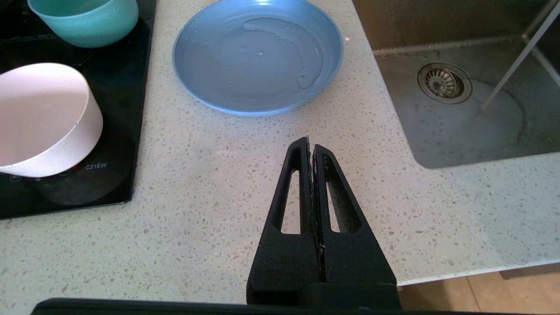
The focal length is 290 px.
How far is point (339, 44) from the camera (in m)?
0.34
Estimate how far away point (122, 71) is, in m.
0.37
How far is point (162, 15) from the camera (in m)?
0.43
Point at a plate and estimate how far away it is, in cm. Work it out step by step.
Position in the image: (257, 57)
Edges: (173, 58), (341, 58)
Span in the image = 341 - 173 = 168 px
True span ≈ 20.2 cm
Depth = focal length * true span / span in the image = 290 * 20.2 / 168 = 34.9 cm
